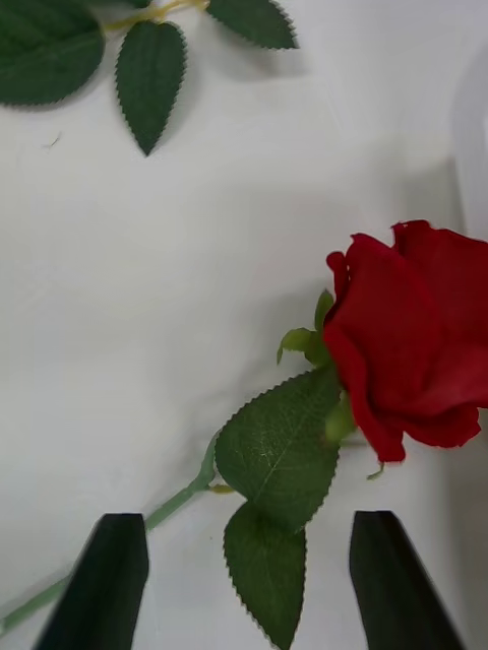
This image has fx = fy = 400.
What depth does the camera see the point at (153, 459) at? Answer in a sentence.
The estimated depth of the point at (153, 459) from the camera is 18.9 centimeters.

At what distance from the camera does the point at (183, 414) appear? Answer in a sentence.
In camera coordinates, the point at (183, 414) has a depth of 19.0 centimeters.

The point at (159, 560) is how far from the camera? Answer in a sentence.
The estimated depth of the point at (159, 560) from the camera is 19.0 centimeters.

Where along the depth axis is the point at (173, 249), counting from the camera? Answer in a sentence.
In camera coordinates, the point at (173, 249) has a depth of 18.8 centimeters.

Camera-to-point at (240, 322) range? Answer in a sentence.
The point at (240, 322) lies at roughly 19.1 centimeters from the camera.

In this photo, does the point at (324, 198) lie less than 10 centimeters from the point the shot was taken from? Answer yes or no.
No.

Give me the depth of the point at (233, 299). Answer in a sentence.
Relative to the camera, the point at (233, 299) sits at a depth of 19.0 centimeters.

